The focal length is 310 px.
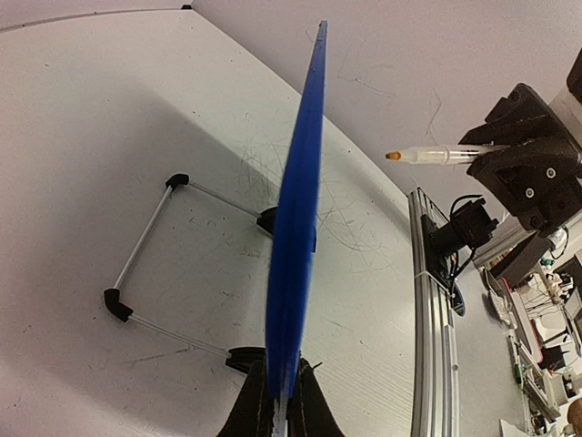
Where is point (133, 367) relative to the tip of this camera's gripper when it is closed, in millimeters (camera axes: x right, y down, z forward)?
(-102, 53, 82)

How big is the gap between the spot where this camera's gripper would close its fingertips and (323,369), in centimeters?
21.0

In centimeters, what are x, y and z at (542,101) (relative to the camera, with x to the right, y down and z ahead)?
(18.2, -7.8, 15.4)

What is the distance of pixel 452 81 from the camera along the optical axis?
0.579 m

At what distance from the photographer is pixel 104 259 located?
20.8 cm

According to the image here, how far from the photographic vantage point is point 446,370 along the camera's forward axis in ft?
1.238

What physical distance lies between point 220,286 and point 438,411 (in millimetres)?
333

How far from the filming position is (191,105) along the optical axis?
0.392 m

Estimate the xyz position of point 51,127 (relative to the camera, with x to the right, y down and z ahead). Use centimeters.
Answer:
(-22.3, -8.1, 23.2)

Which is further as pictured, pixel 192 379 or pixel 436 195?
pixel 436 195

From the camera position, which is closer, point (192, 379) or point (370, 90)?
point (192, 379)

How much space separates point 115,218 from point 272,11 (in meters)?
0.627

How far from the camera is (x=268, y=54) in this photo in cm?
68.1

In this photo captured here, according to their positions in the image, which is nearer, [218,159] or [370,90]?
[218,159]

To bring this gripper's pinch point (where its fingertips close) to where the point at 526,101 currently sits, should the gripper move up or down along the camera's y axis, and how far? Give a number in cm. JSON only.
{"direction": "up", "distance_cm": 12.5}

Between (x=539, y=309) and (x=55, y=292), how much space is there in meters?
2.626

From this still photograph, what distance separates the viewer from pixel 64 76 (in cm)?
27.3

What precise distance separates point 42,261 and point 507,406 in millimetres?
814

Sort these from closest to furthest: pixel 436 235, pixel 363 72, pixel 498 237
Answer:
pixel 436 235
pixel 363 72
pixel 498 237

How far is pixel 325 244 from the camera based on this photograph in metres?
0.393

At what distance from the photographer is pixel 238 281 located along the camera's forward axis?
0.910ft

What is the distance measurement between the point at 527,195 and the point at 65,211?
1.109 ft

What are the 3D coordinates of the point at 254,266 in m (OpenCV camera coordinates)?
(-0.029, 0.052, 0.300)

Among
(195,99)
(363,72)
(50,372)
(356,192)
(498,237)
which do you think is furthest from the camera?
(498,237)

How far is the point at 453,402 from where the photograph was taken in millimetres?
344

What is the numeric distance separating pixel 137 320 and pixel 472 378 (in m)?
0.536

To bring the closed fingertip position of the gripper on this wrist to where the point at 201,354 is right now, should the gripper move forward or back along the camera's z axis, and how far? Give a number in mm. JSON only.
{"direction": "forward", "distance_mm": 120}
